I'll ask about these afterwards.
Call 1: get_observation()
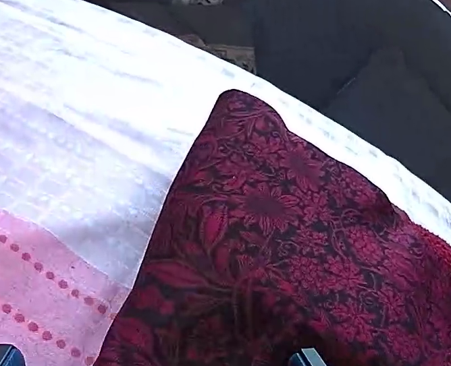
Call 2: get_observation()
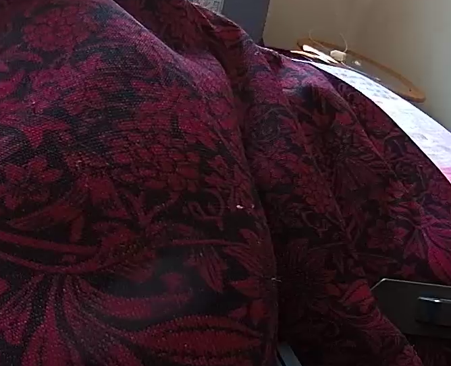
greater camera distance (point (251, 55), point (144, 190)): Point (251, 55).
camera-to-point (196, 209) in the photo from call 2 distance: 8.4 cm.
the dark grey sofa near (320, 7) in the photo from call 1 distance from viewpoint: 105.2 cm.
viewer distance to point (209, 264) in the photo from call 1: 13.1 cm.
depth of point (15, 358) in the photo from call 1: 9.7 cm.
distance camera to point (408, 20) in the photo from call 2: 167.0 cm.
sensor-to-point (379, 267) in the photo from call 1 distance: 15.9 cm.
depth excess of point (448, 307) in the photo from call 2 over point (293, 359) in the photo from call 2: 3.1 cm.
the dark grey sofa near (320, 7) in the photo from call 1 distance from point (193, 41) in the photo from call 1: 36.5 cm.
